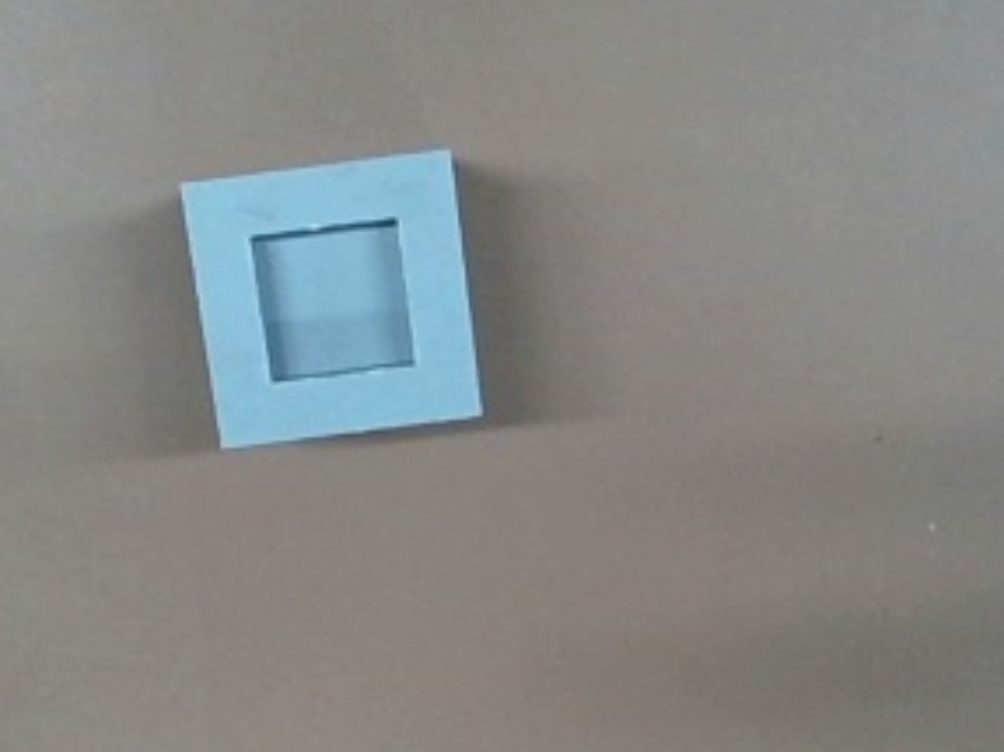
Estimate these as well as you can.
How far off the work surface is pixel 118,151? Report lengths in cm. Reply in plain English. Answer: It's 0.0cm up.
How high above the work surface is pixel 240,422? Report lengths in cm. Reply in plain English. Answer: Its height is 7.7cm.
